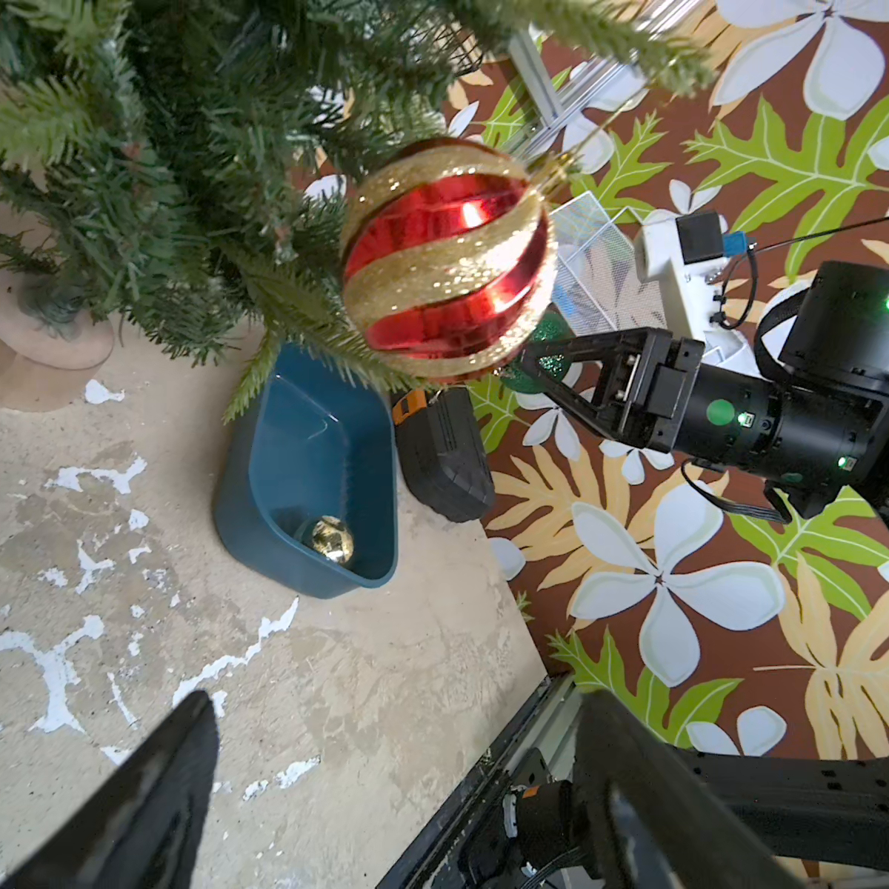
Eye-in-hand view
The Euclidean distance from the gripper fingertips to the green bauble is 0.278 meters.
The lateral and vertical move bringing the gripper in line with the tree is 0.088 meters left and 0.108 meters up.
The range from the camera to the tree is 0.163 meters.
